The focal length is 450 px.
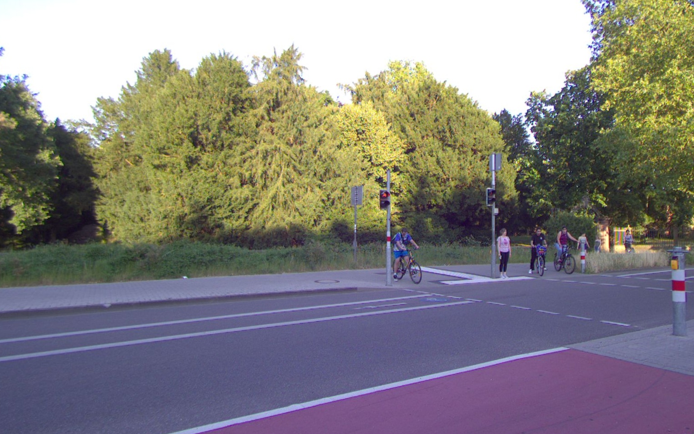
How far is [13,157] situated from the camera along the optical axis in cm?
3505

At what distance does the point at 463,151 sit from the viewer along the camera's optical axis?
38.9 meters

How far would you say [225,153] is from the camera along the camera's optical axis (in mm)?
36148

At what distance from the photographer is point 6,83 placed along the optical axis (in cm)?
3698

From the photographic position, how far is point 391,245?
49.5ft

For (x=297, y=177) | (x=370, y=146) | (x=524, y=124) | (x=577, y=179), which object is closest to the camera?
(x=297, y=177)

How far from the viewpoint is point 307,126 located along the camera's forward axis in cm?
3589

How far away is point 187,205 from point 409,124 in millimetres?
21263

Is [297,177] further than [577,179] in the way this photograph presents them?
No

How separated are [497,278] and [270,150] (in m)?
24.4

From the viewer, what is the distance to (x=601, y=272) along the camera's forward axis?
53.6ft

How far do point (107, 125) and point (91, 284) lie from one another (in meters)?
35.7

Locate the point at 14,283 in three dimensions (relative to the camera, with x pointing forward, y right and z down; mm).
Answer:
(12996, -9270, 1784)

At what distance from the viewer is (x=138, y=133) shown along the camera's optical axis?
33.6 meters

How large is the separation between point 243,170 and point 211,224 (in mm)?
6141

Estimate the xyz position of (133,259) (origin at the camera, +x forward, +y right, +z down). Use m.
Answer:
(15.04, -6.96, 1.32)

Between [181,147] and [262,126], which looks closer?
[181,147]

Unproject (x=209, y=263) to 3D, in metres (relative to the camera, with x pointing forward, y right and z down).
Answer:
(16.21, -4.85, 1.58)

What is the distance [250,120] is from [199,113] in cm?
375

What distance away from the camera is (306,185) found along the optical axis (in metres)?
35.5

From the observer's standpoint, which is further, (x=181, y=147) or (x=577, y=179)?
(x=577, y=179)

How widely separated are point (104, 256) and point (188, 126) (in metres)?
19.0

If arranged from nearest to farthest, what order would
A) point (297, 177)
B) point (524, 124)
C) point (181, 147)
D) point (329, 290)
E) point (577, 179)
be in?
1. point (329, 290)
2. point (181, 147)
3. point (297, 177)
4. point (577, 179)
5. point (524, 124)
